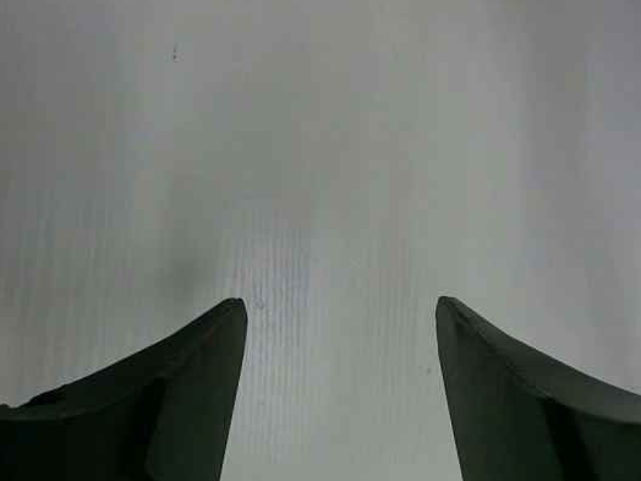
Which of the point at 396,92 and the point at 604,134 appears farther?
the point at 604,134

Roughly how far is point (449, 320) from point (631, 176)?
34.0 centimetres

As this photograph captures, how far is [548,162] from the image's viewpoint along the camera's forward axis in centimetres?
32.6

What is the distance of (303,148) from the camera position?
23.4 cm

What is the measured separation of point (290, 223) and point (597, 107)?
0.894 ft

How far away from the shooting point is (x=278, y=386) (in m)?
0.228

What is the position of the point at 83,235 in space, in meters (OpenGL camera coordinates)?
(-0.092, 0.002, -0.187)

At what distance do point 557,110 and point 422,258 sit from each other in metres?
0.159

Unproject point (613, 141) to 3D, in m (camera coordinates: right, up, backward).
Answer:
(0.229, 0.078, -0.365)

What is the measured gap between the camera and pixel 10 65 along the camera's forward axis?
0.176 m

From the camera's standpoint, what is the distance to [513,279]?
1.017 feet

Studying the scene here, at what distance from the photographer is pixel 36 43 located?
0.589 feet

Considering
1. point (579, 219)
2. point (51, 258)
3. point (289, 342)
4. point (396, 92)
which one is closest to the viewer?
point (51, 258)

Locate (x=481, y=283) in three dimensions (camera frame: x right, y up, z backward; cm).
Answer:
(10.1, -2.7, -29.5)

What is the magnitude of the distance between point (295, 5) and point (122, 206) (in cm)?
12.5

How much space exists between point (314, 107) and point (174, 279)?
10.6 cm

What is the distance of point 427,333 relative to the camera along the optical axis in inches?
10.79

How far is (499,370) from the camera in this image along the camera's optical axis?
0.086 meters

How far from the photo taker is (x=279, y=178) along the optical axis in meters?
0.228

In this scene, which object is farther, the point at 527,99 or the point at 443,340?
the point at 527,99

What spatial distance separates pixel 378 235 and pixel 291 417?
0.338ft

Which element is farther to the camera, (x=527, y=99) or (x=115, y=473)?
(x=527, y=99)

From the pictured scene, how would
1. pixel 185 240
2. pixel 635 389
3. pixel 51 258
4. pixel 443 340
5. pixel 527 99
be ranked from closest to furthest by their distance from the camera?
1. pixel 443 340
2. pixel 51 258
3. pixel 185 240
4. pixel 527 99
5. pixel 635 389
